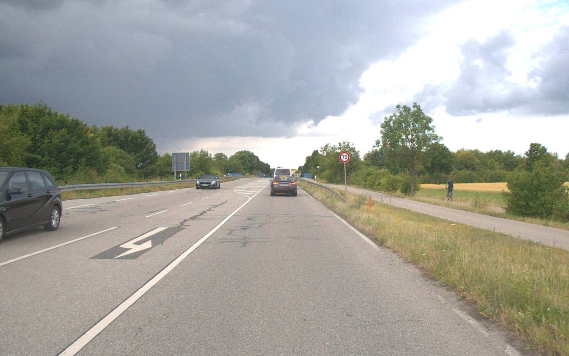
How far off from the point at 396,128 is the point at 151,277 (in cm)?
3045

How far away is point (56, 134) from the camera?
131 feet

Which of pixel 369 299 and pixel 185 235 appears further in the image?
pixel 185 235

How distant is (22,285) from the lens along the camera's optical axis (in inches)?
263

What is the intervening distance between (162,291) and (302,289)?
1.83 metres

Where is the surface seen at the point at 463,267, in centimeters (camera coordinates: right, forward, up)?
(262, 724, -125)

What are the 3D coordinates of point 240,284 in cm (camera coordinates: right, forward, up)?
(-62, 693, -141)

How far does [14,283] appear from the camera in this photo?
6.86 metres

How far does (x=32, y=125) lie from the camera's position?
4012cm

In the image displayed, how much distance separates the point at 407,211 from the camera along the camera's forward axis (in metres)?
21.5

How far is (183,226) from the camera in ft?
46.5

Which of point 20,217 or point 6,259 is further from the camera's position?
point 20,217

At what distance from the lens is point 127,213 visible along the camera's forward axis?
18.2m

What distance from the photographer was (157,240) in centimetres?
1113

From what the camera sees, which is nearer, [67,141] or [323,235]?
[323,235]

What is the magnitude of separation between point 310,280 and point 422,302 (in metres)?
1.66

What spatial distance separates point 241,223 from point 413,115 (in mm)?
24193

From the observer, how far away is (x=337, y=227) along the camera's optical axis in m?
14.4

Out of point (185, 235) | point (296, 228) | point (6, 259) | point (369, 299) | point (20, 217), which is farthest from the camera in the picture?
point (296, 228)

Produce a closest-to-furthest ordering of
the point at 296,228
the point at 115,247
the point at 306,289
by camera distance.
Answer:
the point at 306,289
the point at 115,247
the point at 296,228

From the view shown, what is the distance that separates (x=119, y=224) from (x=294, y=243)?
5993 mm

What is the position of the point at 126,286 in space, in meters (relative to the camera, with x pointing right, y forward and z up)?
(-2.11, 6.63, -1.38)

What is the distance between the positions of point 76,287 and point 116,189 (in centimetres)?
3273
